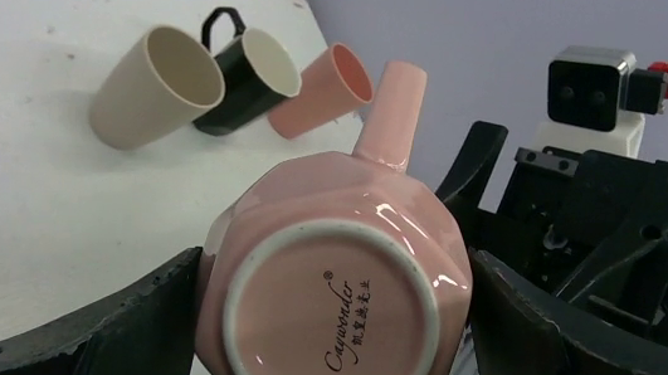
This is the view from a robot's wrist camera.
If the gripper were lined up over the black mug but meant to reach the beige tumbler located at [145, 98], which way should it shift in the image, right or left?

Left.

If the beige tumbler and the black mug traded places in a tray, with the black mug moving to where the beige tumbler is, which way in the image would the black mug move, left or right?

Left.

